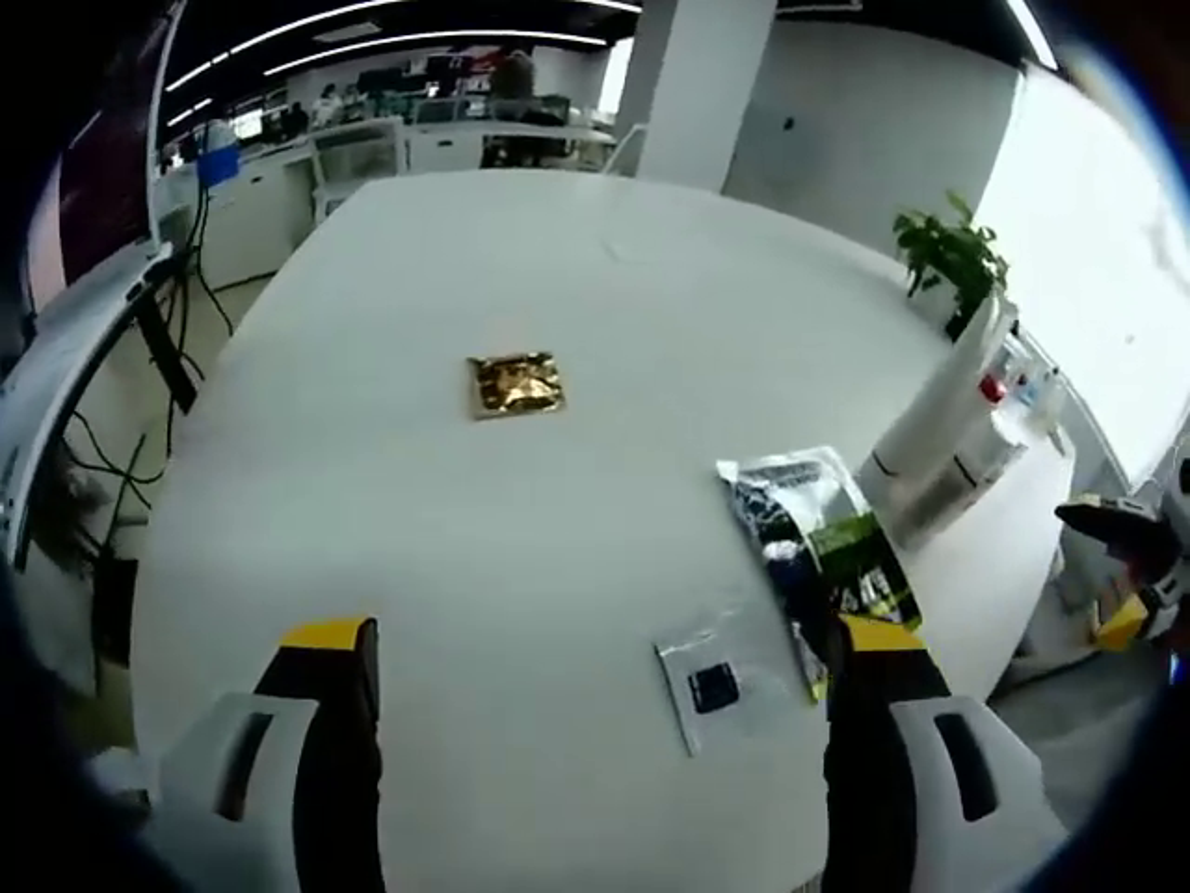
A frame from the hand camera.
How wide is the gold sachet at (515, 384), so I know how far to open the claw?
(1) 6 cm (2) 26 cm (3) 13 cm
1

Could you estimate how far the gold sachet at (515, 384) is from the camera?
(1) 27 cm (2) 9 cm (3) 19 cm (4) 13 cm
1

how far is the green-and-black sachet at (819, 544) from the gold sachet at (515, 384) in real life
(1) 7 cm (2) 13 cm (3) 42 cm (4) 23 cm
4

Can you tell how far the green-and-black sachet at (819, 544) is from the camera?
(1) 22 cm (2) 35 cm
1

